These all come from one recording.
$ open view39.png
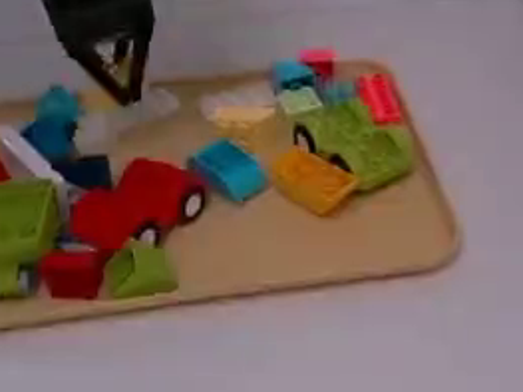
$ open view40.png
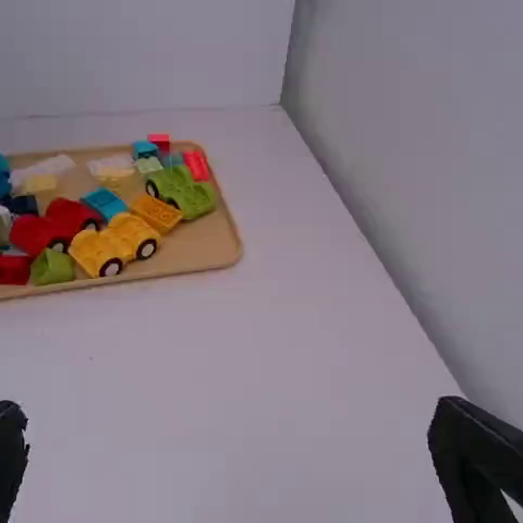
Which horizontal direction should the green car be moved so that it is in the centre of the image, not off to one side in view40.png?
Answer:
Right
